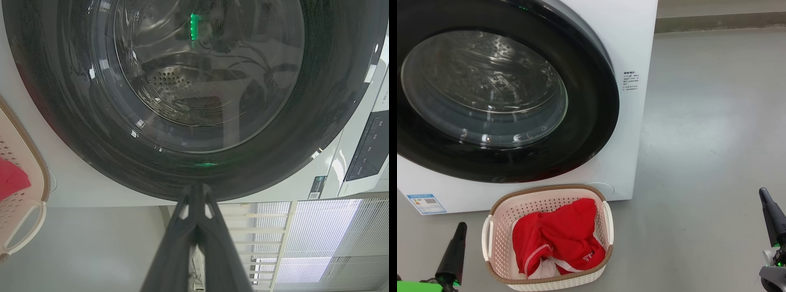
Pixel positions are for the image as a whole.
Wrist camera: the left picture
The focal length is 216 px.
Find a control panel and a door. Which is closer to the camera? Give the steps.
Control panel: pixel (378, 141), depth ≈ 39.8 cm
Door: pixel (45, 89), depth ≈ 31.7 cm
Comparison: 31.7 < 39.8
Answer: door
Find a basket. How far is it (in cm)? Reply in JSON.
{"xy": [36, 177], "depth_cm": 42.0}
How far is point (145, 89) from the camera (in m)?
0.38
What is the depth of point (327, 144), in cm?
34.4
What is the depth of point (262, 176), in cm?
38.6
